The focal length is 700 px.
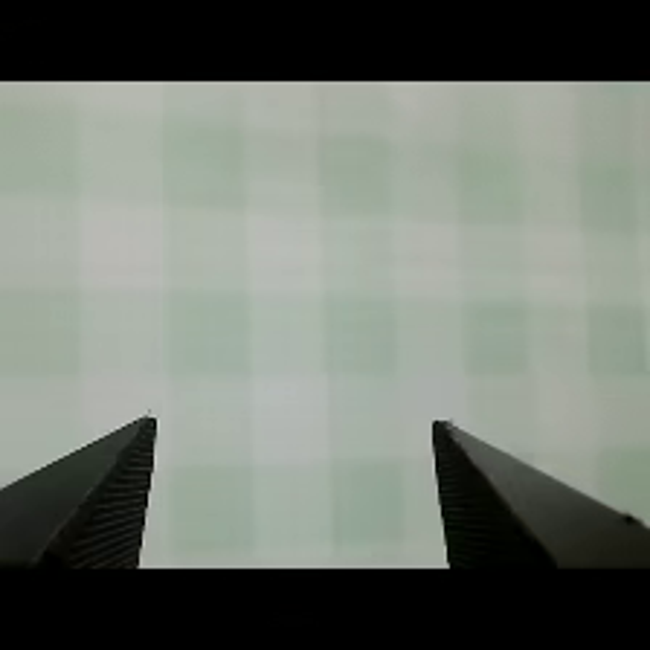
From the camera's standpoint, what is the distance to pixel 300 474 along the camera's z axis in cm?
33.6

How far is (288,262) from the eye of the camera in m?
0.339

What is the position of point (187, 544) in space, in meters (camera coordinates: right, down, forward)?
(-0.053, 0.095, 0.320)

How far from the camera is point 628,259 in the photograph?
0.395 m

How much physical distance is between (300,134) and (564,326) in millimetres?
176

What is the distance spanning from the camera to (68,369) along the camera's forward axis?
0.310m

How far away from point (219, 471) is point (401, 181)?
171 millimetres

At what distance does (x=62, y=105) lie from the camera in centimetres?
31.1

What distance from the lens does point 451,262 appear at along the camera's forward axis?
0.363 meters

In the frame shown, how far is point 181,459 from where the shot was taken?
0.321 metres

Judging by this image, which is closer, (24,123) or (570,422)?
(24,123)

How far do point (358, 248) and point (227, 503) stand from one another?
139mm

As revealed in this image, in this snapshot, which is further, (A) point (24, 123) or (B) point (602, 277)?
(B) point (602, 277)

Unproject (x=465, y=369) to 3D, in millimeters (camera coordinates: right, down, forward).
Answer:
(85, 18, 364)

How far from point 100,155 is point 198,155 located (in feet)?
0.147

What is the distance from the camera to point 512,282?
0.373 metres

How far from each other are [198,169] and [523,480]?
264 millimetres

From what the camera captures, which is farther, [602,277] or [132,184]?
[602,277]

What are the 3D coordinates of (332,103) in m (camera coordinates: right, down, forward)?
(0.015, -0.116, 0.347)

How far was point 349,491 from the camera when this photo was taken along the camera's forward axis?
1.125 ft

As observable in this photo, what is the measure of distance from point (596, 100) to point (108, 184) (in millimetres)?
271
